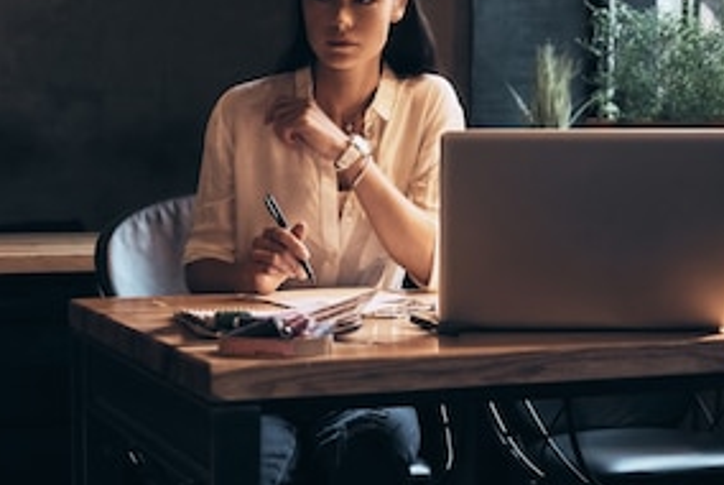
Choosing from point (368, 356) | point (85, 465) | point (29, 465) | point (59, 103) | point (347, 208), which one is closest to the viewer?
point (368, 356)

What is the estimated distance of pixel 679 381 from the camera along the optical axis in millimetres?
1979

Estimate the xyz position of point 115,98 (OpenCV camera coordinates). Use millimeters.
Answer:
(-1011, -592, 6589)

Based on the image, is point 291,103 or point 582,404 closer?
point 291,103

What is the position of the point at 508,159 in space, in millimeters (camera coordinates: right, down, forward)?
(179, -101, 1936)

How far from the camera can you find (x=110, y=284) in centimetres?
277

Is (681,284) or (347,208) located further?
(347,208)

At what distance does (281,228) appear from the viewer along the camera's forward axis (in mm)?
2471

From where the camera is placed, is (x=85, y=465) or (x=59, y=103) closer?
(x=85, y=465)

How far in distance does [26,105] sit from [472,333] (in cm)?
477

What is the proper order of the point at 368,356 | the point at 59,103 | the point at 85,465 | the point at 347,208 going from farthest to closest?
the point at 59,103
the point at 347,208
the point at 85,465
the point at 368,356

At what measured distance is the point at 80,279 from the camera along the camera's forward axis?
4150 millimetres

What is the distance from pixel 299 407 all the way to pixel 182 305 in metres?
0.64

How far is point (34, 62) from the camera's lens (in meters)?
6.50

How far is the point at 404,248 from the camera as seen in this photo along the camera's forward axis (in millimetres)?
2682

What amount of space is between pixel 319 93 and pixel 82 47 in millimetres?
3851

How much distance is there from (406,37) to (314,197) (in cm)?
35

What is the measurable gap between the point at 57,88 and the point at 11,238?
2.27 m

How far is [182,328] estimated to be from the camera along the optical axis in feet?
6.90

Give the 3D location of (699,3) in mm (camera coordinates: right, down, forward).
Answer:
(949, -670, 4442)

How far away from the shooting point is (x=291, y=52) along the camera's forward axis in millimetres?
2913

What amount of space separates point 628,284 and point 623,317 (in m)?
0.04

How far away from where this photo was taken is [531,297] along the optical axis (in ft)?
6.49
